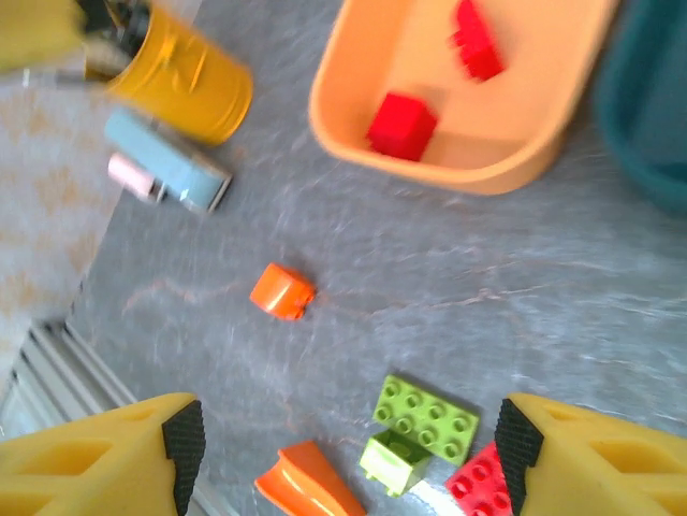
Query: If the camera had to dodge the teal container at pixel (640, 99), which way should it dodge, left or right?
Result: Left.
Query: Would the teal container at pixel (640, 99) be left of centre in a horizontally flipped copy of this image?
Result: Yes.
